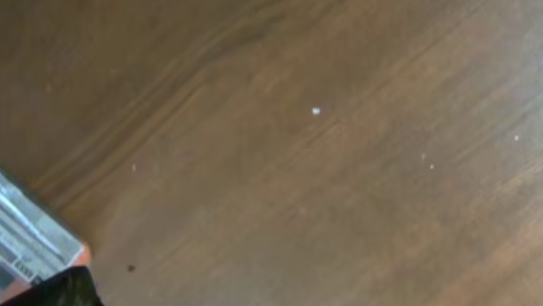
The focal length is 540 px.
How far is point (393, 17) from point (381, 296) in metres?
0.205

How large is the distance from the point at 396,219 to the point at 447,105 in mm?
89

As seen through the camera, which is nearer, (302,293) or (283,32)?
(283,32)

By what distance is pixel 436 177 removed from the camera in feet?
1.173

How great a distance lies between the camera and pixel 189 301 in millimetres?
424

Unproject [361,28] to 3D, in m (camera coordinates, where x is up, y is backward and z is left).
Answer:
(0.078, -0.327, -0.057)

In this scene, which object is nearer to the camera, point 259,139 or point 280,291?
point 259,139

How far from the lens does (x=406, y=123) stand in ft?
1.136

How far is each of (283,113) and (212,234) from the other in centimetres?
10.5

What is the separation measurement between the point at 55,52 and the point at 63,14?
26 millimetres

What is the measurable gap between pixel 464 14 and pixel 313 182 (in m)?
0.150

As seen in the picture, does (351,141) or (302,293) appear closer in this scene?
(351,141)

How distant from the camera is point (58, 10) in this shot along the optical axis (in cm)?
35.4

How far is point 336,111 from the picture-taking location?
0.350 metres

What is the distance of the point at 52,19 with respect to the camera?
0.357 metres

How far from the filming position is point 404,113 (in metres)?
0.344

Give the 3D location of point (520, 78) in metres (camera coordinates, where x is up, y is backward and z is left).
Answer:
(0.047, -0.323, -0.160)

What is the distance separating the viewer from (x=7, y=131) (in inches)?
15.42

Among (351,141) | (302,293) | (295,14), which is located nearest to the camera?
(295,14)

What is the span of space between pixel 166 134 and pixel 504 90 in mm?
225

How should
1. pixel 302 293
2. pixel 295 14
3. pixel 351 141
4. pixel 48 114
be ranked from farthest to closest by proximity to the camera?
1. pixel 302 293
2. pixel 48 114
3. pixel 351 141
4. pixel 295 14

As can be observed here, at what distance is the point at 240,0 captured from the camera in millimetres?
333

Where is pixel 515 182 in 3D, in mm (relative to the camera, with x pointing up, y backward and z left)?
(-21, -350, -167)
